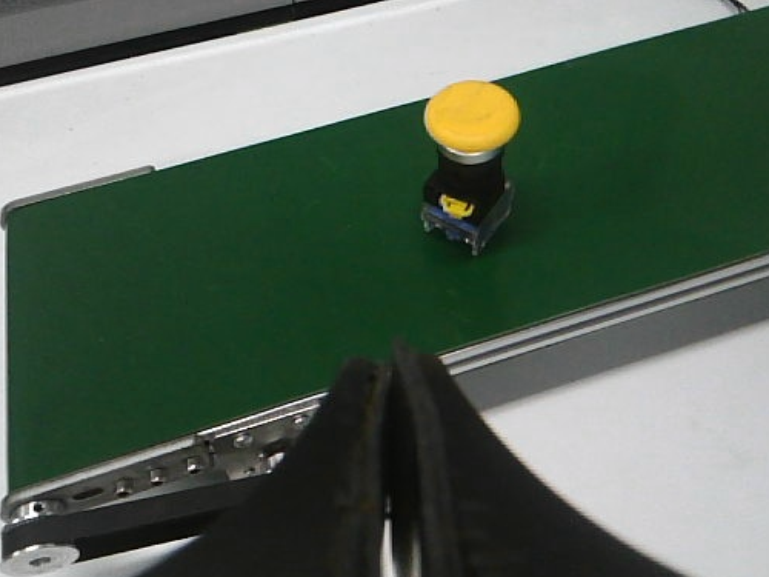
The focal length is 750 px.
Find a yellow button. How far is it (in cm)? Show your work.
Location: (471, 117)
Edge pixels: (425, 116), (519, 116)
Apparent size = 519 - 425 = 94 px
Physical size ≈ 3.6 cm
Distance from the camera = focal length * physical size / apparent size = 750 * 3.6 / 94 = 28.7 cm
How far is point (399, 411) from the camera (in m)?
0.11
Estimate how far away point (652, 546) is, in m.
0.33
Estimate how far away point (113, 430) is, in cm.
30.9
